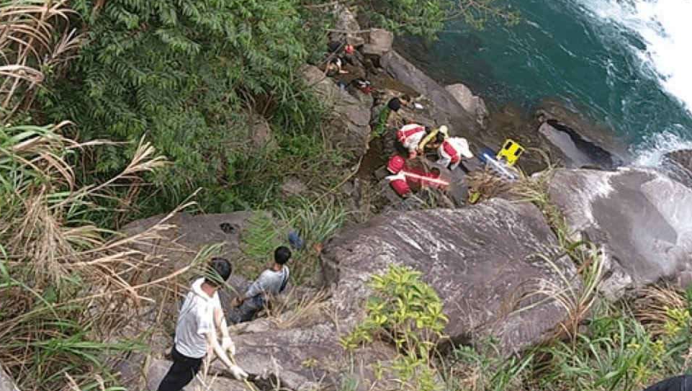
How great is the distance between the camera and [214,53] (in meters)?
6.22

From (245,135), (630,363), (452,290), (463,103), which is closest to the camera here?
(630,363)

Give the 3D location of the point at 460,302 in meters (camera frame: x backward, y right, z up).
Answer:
(-5.47, 0.79, -0.73)

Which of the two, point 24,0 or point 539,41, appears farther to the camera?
point 539,41

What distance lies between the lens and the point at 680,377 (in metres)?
2.90

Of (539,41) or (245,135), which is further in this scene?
(539,41)

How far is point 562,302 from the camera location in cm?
545

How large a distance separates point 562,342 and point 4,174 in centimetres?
361

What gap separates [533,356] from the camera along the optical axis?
505 centimetres

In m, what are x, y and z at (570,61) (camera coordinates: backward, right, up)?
(-14.09, 4.01, 2.39)

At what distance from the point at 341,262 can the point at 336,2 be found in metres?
4.21

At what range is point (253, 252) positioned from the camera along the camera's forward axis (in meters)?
6.42

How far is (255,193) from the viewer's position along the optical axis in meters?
8.14

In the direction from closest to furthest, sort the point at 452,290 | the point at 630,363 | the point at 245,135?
the point at 630,363
the point at 452,290
the point at 245,135

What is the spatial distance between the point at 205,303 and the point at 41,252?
801mm

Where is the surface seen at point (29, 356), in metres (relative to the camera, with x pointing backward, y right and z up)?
(-3.88, -1.50, -0.76)

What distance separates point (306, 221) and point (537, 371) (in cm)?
252

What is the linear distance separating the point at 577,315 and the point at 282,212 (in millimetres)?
2968

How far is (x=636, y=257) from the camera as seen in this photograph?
6295mm

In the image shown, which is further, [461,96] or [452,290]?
[461,96]

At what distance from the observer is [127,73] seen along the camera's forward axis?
554cm

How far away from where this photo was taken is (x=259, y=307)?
221 inches

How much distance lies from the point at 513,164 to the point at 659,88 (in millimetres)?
4706
